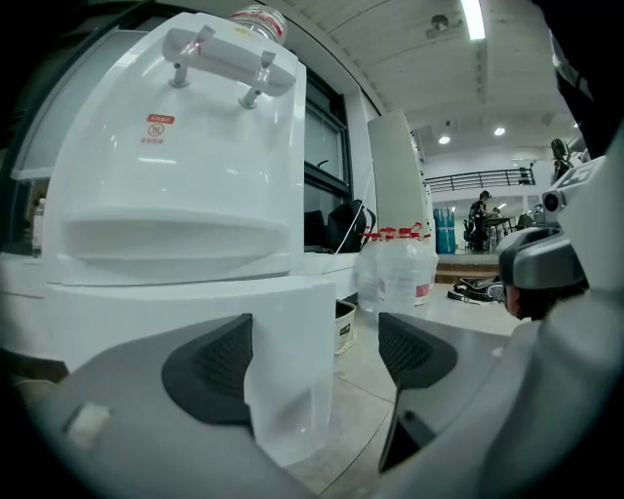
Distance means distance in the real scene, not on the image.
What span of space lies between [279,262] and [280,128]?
0.203 m

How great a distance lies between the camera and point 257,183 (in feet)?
0.583

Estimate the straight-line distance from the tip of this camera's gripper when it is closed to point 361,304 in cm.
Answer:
93.0

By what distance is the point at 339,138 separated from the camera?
4.860 feet

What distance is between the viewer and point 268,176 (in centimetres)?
18.6

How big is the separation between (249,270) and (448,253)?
3368 millimetres

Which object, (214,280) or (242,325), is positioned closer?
(242,325)

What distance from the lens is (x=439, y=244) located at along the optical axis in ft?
7.736

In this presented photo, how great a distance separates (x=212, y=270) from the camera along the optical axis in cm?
11.7

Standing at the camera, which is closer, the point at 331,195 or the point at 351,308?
the point at 351,308

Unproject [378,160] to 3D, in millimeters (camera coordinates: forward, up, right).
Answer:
(1271, 856, 648)

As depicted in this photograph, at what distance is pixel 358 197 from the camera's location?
4.698 feet

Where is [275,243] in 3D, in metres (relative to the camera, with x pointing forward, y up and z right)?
(0.161, 0.004, -0.042)

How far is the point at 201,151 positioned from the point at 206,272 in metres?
0.137

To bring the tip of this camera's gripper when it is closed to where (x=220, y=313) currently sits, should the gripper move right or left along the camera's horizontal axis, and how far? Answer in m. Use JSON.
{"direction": "left", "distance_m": 0.070}

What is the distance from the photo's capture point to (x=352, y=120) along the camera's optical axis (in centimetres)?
143.8

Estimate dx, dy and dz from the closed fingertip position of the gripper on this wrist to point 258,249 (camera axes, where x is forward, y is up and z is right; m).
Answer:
(0.035, 0.051, -0.063)

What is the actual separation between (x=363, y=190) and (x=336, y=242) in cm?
71.2

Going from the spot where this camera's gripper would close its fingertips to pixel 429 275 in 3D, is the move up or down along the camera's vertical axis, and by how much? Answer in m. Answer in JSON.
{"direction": "down", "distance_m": 0.084}

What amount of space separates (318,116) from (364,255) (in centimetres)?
148.0

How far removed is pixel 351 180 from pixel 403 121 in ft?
2.681

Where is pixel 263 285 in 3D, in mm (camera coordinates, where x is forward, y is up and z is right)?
(108, -30, -38)

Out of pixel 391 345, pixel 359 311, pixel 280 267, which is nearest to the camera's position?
pixel 391 345

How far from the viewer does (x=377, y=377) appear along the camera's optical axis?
37.1cm

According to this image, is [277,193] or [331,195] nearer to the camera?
[277,193]

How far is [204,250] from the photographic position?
0.345 ft

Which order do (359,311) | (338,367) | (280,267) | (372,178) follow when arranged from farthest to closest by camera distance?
(372,178) > (359,311) > (338,367) > (280,267)
